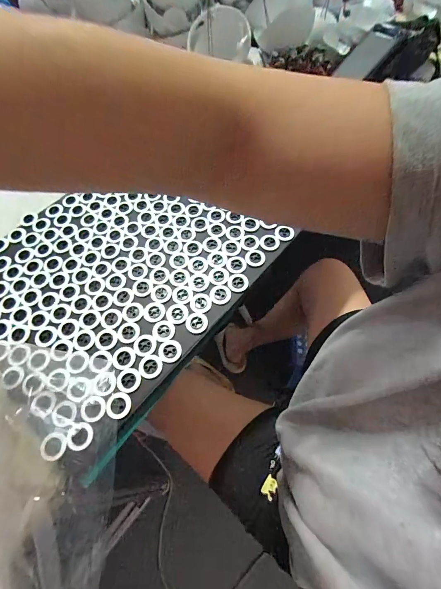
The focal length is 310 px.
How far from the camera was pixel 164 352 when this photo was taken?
1.263 feet

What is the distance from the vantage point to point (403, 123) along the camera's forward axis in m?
0.149

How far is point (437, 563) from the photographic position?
13.7 cm

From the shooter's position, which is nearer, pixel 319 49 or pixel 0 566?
pixel 0 566

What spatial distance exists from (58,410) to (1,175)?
29.0 centimetres

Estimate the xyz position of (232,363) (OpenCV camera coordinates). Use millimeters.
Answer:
(38, 222, 1002)

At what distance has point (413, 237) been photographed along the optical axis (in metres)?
0.176

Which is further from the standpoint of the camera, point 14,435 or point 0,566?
point 14,435

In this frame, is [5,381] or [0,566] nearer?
[0,566]

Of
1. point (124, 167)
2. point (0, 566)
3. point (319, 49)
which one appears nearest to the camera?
point (124, 167)

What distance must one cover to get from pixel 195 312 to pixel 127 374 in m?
0.114

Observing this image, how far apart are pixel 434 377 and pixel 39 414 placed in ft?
1.249

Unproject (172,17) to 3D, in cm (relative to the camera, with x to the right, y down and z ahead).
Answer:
(-9.3, -53.9, 60.6)

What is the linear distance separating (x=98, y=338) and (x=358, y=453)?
12.32 inches

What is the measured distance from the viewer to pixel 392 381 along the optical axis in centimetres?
21.8

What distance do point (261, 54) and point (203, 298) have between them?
0.540m

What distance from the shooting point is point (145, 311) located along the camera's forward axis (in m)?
0.414

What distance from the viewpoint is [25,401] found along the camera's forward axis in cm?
35.9

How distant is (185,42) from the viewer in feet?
2.236

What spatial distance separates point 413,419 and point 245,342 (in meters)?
0.770

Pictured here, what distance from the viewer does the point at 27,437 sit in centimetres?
33.8

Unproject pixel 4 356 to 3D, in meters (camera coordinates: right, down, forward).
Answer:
(-0.269, 0.077, 0.388)

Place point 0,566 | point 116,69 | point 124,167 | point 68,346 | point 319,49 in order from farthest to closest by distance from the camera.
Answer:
point 319,49, point 68,346, point 0,566, point 124,167, point 116,69
